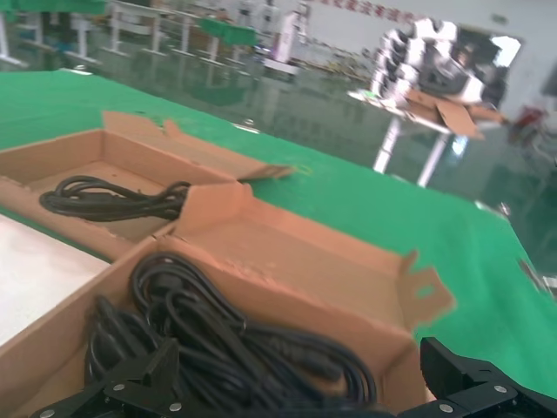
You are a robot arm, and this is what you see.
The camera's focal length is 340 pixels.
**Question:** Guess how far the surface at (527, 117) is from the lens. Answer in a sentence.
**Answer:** Relative to the camera, the surface at (527, 117) sits at a depth of 359.8 centimeters.

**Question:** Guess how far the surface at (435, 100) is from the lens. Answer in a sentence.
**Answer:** Relative to the camera, the surface at (435, 100) sits at a depth of 154.9 centimeters.

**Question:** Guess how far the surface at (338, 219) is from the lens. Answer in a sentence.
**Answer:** Relative to the camera, the surface at (338, 219) sits at a depth of 53.2 centimeters.

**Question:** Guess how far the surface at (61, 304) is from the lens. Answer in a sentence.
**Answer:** Relative to the camera, the surface at (61, 304) sits at a depth of 21.7 centimeters.

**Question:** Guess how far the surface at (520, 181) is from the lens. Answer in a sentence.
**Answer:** Relative to the camera, the surface at (520, 181) sits at a depth of 343.0 centimeters.

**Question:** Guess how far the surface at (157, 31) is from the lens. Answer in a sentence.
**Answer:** Relative to the camera, the surface at (157, 31) sits at a depth of 449.8 centimeters.

